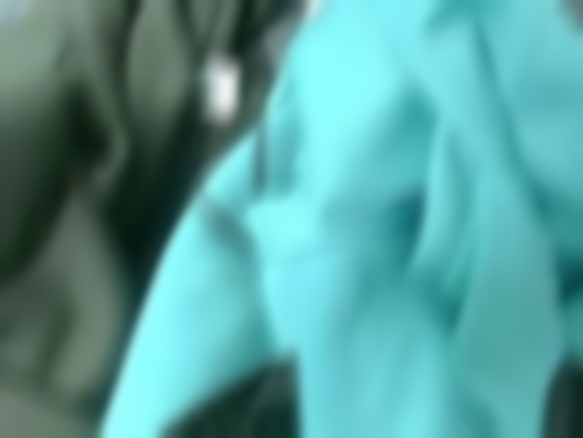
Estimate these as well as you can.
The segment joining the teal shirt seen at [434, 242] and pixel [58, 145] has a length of 9.1 cm.
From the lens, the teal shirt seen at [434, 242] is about 15.8 cm away.
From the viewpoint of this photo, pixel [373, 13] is 15.8 cm away.
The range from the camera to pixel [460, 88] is 15.0 cm.
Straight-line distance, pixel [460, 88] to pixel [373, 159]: 2.5 cm.
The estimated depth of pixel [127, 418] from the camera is 17.9 cm.
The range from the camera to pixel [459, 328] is 16.2 cm.
